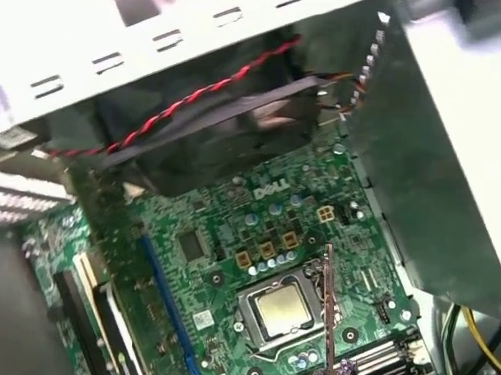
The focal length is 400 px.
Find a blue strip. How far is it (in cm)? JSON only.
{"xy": [160, 278], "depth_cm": 28.0}
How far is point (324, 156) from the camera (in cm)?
29.6
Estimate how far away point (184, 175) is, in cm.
21.4
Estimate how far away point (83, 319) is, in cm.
27.7
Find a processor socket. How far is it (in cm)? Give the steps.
Position in the image: (280, 308)
Edge pixels: (244, 323), (317, 296)
Span in pixels = √((317 - 244)² + (323 - 296)²) = 78 px
Physical span ≈ 5.6 cm
Depth = focal length · physical span / span in pixels = 400 · 5.6 / 78 = 28.7 cm
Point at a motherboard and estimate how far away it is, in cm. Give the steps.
Position in the image: (184, 300)
Edge pixels: (53, 320), (397, 272)
Span in pixels = √((397 - 53)² + (320 - 272)²) = 347 px
Physical span ≈ 25.2 cm
Depth = focal length · physical span / span in pixels = 400 · 25.2 / 347 = 29.0 cm
